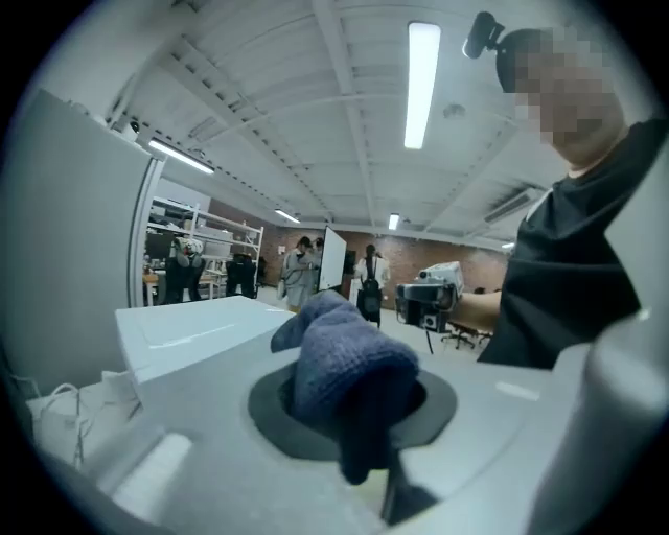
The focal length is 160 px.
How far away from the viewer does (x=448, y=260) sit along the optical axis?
4.049 m
